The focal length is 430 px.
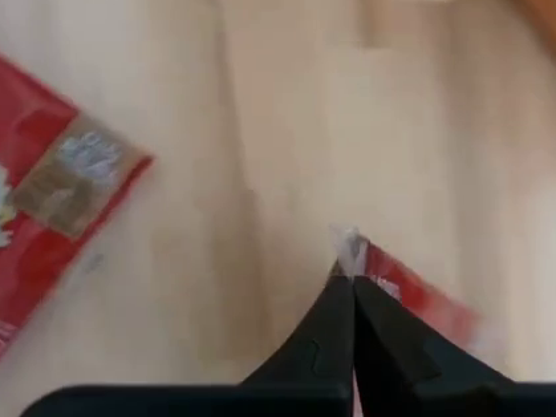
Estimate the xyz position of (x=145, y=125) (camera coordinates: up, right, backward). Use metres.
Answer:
(0.035, -0.055, -0.186)

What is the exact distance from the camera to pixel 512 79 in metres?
0.25

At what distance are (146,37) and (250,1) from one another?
0.167 feet

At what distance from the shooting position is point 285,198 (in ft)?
0.67

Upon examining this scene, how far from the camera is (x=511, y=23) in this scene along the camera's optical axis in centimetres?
24.9

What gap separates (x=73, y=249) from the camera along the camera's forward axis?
0.551 ft

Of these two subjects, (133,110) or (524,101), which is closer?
(133,110)

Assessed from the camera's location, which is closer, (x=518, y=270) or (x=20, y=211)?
(x=20, y=211)

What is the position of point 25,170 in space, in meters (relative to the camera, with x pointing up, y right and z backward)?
(0.013, -0.090, -0.162)

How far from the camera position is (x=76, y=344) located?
0.17 metres

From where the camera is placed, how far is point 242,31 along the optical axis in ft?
0.66

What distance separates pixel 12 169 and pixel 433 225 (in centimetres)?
19.2

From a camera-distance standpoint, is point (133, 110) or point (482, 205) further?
point (482, 205)

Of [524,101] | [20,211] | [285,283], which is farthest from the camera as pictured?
[524,101]

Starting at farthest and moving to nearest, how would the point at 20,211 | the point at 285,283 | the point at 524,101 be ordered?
the point at 524,101 > the point at 285,283 > the point at 20,211

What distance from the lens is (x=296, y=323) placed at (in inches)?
7.91

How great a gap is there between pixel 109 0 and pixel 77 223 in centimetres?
9.3

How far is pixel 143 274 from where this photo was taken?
0.18 metres

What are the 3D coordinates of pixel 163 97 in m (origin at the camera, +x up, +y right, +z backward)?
(0.047, -0.048, -0.189)

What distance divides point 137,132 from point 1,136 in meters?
0.05

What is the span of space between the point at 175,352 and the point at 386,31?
18.8 centimetres

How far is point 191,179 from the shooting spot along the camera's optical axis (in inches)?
7.51

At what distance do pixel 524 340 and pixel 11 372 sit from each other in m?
0.26
